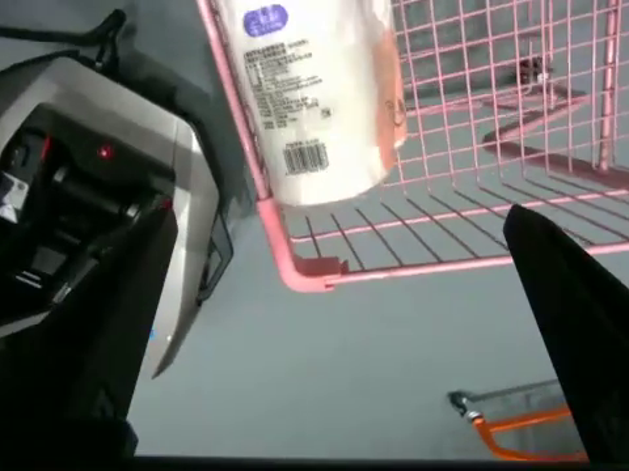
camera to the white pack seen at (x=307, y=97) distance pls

24.3cm

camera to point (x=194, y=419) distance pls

139.6cm

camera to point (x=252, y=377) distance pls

132.3cm

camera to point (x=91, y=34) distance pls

86.3cm

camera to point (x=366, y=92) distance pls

25.6cm

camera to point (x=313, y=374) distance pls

133.0cm

